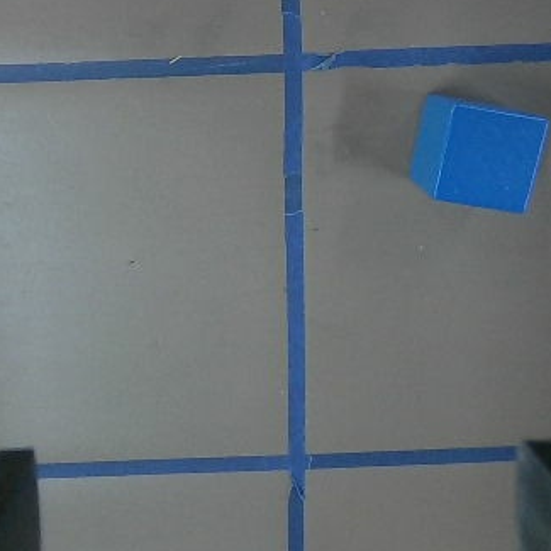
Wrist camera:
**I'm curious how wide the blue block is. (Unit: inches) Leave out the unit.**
2.6

